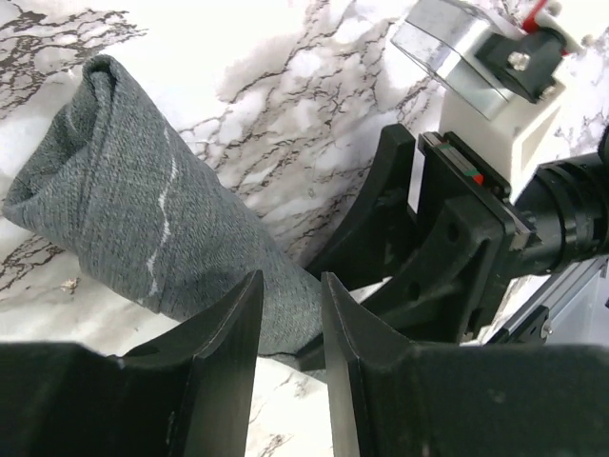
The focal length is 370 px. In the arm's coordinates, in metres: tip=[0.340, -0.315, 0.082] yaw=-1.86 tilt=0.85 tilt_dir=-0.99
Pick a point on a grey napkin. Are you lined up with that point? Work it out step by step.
Grey napkin: pixel (112, 186)
Going straight down, the gripper lands at: (260, 263)
Gap right in the picture ≈ -0.057 m
Gap up in the picture ≈ 0.040 m
Picture right, in the arm's axes = (cos(yaw), sin(yaw)) = (cos(-1.86), sin(-1.86)) = (-0.285, -0.958)
Picture up, in the arm's axes = (-sin(yaw), cos(yaw)) = (0.958, -0.285)
Move = gap right * picture right + gap up * picture up = -0.057 * (-0.285, -0.958) + 0.040 * (0.958, -0.285) = (0.055, 0.043) m
New position = tip + move = (0.340, -0.315) + (0.055, 0.043) = (0.395, -0.272) m
Distance to move = sqrt(0.055^2 + 0.043^2) = 0.070 m
Lined up (within 0.02 m)? 0.070 >= 0.02, so no
